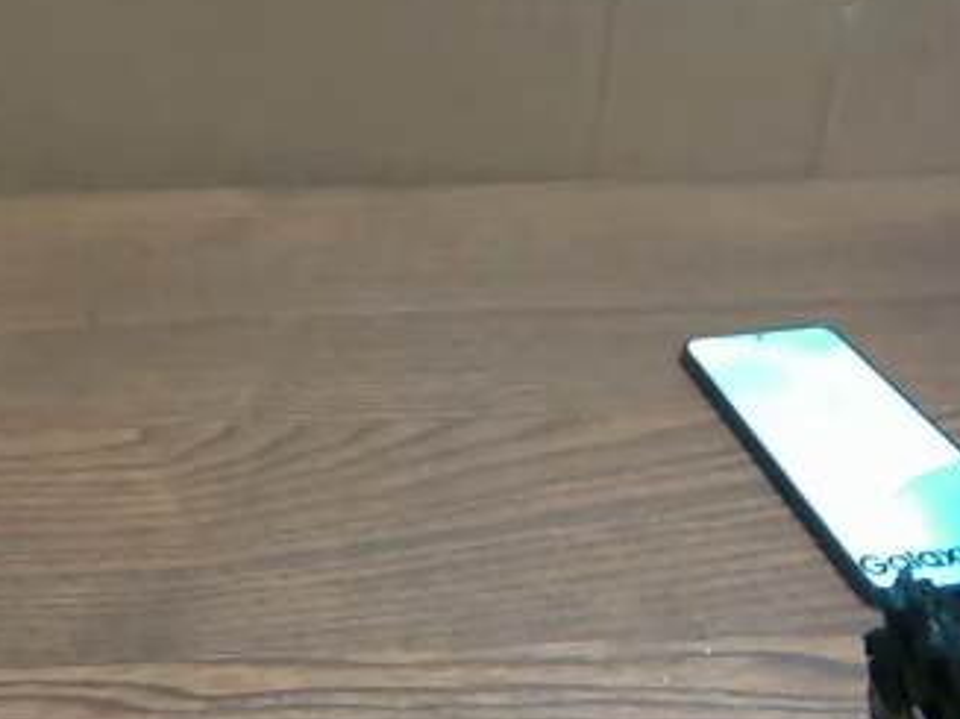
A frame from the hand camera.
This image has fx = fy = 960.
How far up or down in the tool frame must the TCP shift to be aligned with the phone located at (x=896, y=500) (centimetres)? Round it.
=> 14 cm down
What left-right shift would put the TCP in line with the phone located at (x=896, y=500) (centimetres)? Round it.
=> 20 cm right
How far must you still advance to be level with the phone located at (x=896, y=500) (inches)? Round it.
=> 8 in
